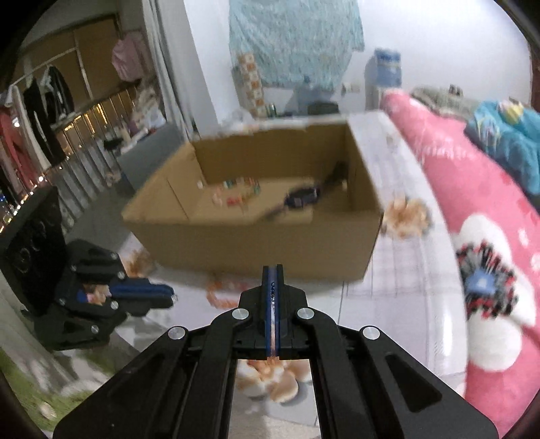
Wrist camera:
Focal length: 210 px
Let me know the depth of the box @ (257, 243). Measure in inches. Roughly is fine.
Around 7 inches
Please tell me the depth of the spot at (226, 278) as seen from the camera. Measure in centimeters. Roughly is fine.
Around 25 centimeters
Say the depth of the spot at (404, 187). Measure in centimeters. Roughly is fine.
Around 29 centimeters
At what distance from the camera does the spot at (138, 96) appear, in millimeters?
Around 1539 millimeters
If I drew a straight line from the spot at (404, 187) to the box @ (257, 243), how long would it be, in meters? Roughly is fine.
Around 0.26 meters
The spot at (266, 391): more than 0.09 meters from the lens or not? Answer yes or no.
Yes
